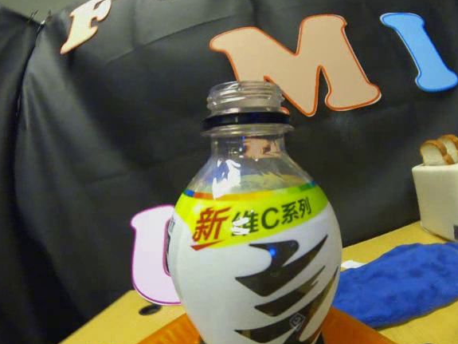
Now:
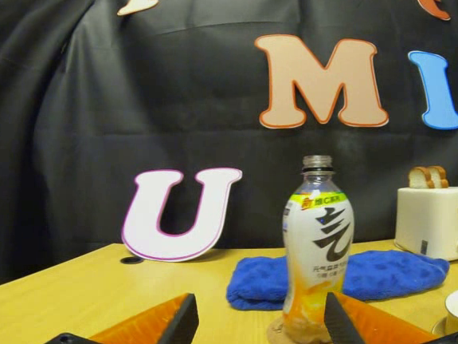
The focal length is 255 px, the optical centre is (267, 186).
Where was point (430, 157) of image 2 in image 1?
[436, 123]
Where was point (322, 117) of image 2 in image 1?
[308, 109]
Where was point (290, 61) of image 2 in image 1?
[254, 56]
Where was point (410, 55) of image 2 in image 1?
[382, 19]
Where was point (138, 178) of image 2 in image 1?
[133, 222]
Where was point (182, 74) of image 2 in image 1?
[143, 99]
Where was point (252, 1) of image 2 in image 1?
[196, 1]
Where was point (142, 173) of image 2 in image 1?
[135, 216]
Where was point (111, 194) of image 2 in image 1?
[112, 244]
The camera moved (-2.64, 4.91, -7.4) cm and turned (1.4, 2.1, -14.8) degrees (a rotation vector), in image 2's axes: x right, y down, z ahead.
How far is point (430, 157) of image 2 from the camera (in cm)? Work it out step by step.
Same point in image 1: (436, 123)
Lens distortion: too large to triangulate
Depth ≈ 68.6 cm
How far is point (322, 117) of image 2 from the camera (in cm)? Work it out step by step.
Same point in image 1: (308, 109)
Lens distortion: too large to triangulate
Depth ≈ 68.8 cm
